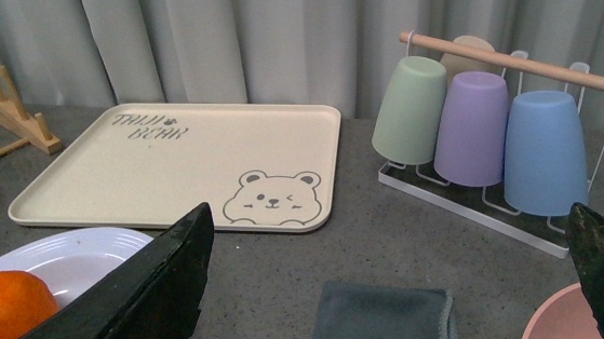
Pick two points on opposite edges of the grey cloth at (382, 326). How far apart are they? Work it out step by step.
Real size: about 11.9 cm
Endpoints: (314, 326), (455, 326)
Apparent size = 455 - 314 = 141 px
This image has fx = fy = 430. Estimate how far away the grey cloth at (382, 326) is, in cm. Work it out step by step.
Distance from the camera = focal length * real size / apparent size = 430 * 11.9 / 141 = 36.3 cm
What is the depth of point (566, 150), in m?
0.39
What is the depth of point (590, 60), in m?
0.65
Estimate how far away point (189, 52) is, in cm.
64.9
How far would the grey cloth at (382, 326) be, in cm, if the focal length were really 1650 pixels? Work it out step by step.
Distance from the camera = focal length * real size / apparent size = 1650 * 11.9 / 141 = 139.3 cm
